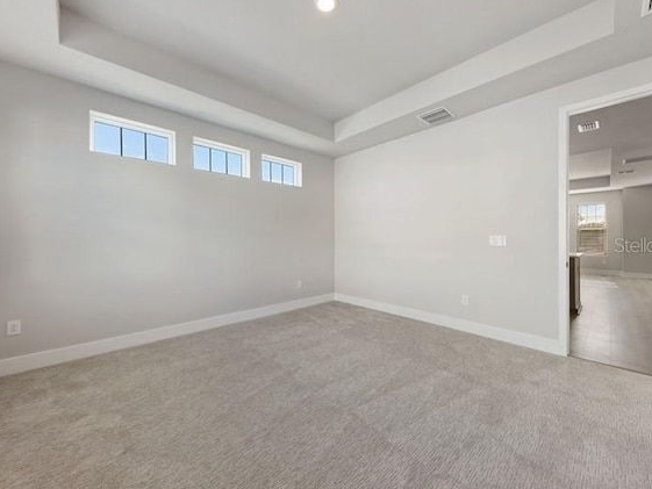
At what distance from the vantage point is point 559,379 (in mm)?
2373

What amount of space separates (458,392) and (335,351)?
1.26 m

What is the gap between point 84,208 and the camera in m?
2.96

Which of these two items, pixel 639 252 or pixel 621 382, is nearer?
pixel 621 382

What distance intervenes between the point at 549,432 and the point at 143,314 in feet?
12.7

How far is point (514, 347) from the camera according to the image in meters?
3.06

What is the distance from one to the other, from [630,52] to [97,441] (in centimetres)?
490

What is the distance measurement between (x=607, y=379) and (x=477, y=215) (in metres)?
1.99

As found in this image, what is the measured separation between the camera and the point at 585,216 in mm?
8861

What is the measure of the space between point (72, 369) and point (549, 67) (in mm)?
5219

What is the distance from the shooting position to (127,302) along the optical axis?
3214mm

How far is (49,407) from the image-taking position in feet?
6.83

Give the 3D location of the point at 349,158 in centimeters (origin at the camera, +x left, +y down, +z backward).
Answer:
(-44, -160, -522)

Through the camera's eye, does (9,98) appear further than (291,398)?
Yes

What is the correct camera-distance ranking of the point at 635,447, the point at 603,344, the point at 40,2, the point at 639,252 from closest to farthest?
the point at 635,447
the point at 40,2
the point at 603,344
the point at 639,252

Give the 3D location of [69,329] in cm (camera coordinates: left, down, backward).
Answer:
(259, 86, -289)

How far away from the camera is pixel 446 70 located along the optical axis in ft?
10.1

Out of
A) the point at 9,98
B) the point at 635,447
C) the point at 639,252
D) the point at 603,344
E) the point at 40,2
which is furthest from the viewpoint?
the point at 639,252

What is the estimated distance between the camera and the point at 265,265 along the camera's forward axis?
14.7 ft

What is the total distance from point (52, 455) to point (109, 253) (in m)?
2.02

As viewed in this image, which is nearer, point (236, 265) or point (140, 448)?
point (140, 448)

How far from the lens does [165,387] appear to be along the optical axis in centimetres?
234

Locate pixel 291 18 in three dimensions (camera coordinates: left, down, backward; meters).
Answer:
(0.29, -1.93, -2.40)
